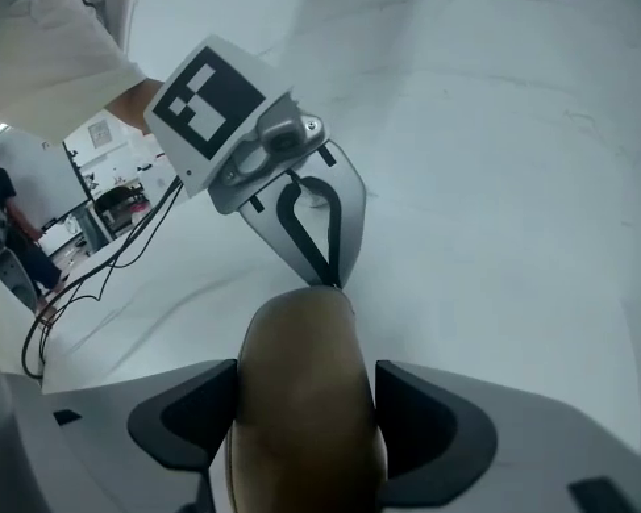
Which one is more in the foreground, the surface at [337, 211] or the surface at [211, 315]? the surface at [337, 211]
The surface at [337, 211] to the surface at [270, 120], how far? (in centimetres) 7.5 cm
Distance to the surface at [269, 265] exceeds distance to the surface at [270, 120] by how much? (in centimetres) 15.8 cm
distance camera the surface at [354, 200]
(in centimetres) 13.9 cm
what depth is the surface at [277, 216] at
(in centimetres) 14.6 cm
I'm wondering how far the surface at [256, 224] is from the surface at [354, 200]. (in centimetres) 7.6 cm
